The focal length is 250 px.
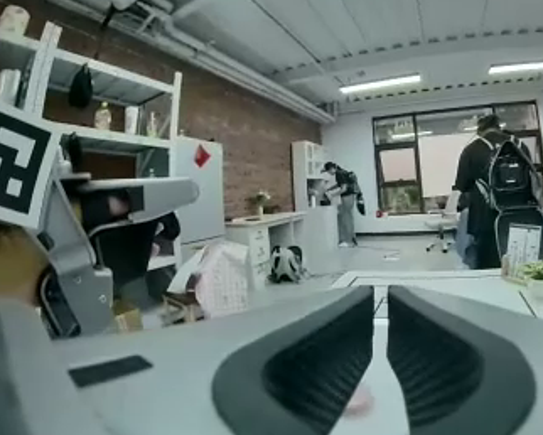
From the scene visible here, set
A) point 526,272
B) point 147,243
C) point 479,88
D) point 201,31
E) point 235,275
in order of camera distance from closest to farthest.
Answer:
point 147,243 < point 526,272 < point 235,275 < point 201,31 < point 479,88

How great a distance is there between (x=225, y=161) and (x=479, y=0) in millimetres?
3535

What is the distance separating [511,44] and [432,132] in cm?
212.6

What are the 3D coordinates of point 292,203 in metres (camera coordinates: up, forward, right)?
(0.244, 4.592, 0.358)

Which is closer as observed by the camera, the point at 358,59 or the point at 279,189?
the point at 358,59

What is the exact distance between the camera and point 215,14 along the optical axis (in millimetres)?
2336

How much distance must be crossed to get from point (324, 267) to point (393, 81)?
2794mm

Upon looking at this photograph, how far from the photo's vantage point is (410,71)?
10.469ft

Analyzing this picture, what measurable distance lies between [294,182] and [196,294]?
3.106 metres

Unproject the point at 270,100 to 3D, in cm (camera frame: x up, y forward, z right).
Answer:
(188.5, 403.8, -10.5)

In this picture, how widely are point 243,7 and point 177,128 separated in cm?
144.6

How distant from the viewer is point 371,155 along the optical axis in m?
4.376

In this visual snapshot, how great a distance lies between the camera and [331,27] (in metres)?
2.394

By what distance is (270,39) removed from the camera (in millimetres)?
2789

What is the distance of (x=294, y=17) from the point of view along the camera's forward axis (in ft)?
7.543

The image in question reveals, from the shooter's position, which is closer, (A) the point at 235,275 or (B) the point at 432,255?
(A) the point at 235,275

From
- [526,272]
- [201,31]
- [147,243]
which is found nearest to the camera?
[147,243]

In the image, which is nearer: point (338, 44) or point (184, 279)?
point (184, 279)

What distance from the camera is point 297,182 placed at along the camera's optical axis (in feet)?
14.774

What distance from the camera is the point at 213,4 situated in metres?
2.171

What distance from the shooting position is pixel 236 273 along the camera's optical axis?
1.897m

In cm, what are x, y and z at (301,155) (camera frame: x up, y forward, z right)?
(105.7, 441.7, 47.7)

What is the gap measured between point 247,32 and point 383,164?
3.184 meters
